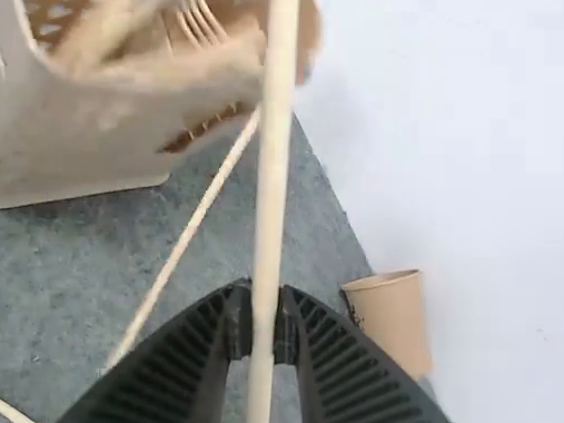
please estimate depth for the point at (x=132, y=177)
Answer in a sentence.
The point at (x=132, y=177) sits about 0.347 m away.
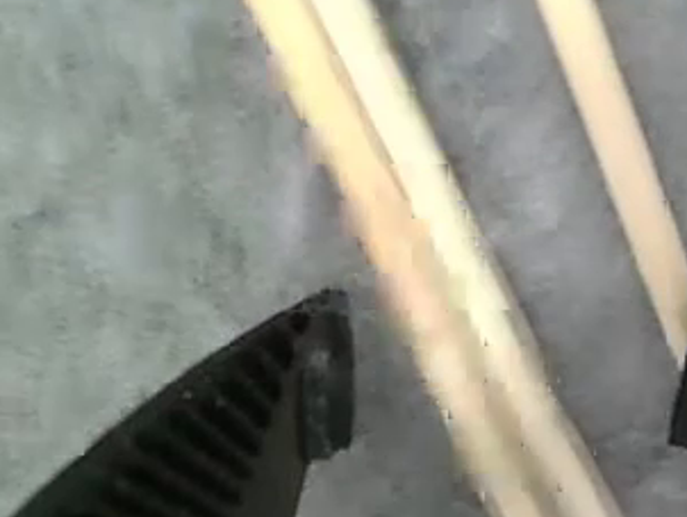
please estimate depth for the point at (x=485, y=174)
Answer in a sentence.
The point at (x=485, y=174) sits about 0.139 m away.
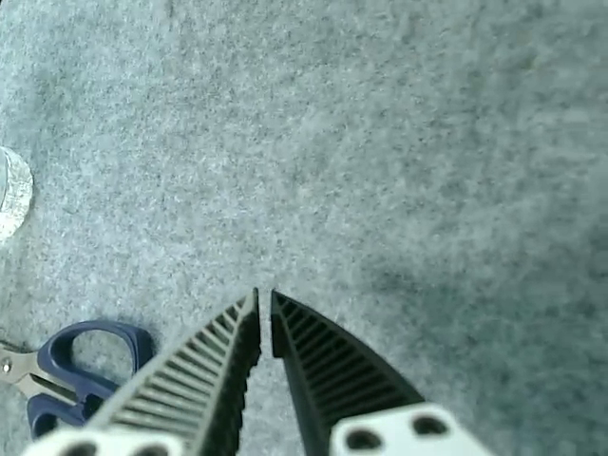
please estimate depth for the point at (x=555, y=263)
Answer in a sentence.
The point at (x=555, y=263) sits about 0.119 m away.
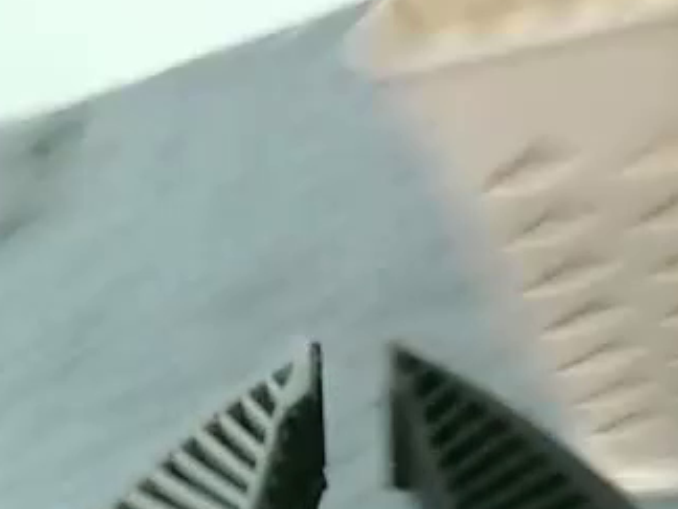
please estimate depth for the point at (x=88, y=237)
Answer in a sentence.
The point at (x=88, y=237) sits about 0.351 m away.
